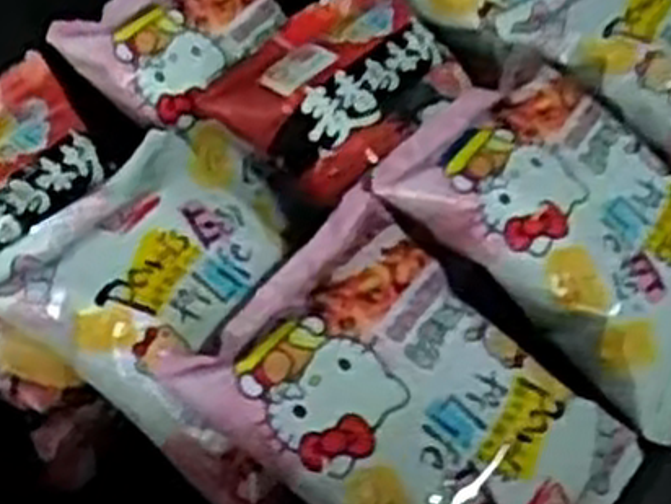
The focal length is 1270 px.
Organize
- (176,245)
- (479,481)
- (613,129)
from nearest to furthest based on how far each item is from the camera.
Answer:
1. (479,481)
2. (176,245)
3. (613,129)

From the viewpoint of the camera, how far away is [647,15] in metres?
0.691

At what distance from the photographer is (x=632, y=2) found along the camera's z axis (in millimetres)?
698

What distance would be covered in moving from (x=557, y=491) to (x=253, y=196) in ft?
0.810

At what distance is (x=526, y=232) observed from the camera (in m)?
0.568

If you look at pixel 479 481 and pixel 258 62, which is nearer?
pixel 479 481

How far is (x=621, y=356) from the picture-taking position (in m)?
0.561

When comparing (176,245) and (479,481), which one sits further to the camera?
(176,245)

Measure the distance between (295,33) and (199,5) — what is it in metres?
0.055

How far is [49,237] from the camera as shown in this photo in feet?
1.818

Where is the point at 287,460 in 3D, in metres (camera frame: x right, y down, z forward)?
(-0.018, 0.080, 0.484)

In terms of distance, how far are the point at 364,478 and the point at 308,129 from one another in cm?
20.3

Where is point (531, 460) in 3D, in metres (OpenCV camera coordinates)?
(0.078, 0.083, 0.505)

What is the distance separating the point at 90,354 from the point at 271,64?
0.185 metres

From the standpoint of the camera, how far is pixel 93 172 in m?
0.615

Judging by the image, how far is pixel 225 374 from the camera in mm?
488

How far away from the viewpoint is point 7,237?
575 mm

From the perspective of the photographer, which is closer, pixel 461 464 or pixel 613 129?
pixel 461 464

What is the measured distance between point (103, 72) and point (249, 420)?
23.8cm

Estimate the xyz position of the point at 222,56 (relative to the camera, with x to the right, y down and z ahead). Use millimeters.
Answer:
(-58, -100, 662)

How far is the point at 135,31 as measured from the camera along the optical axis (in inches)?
25.67

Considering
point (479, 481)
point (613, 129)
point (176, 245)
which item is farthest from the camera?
point (613, 129)

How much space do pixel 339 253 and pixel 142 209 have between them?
8.9cm
